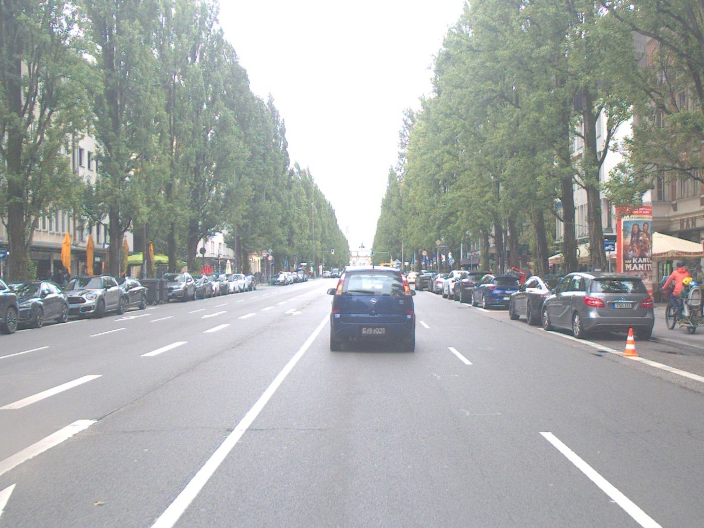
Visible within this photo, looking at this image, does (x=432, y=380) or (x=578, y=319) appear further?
(x=578, y=319)

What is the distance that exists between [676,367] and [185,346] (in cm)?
967

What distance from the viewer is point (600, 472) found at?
6264 mm

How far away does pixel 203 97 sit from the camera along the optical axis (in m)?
68.6

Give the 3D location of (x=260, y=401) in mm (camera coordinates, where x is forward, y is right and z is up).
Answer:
(9584, -1066, -1538)

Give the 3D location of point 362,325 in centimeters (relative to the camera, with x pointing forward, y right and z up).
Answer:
(1498, 20, -108)

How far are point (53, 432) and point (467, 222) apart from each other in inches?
2017

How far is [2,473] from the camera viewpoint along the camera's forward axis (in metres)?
6.26

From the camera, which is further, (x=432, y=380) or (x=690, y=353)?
(x=690, y=353)

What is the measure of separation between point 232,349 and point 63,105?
24882mm

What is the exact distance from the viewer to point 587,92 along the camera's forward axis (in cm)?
3562

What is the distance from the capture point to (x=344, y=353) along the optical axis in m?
15.4

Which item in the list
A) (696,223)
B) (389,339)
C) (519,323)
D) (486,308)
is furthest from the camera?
(696,223)

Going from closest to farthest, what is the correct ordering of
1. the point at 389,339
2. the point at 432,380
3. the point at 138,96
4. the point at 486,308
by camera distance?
the point at 432,380, the point at 389,339, the point at 486,308, the point at 138,96

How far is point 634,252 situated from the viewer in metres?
32.0

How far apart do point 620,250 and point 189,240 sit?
50.2m

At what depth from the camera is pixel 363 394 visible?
406 inches

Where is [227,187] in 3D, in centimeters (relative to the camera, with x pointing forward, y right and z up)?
(7688, -1172, 680)

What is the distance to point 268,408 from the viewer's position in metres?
9.23

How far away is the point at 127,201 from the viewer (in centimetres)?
5184

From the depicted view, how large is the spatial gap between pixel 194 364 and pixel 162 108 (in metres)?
51.0

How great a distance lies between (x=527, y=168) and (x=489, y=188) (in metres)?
19.7

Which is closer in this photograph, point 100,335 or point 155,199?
point 100,335
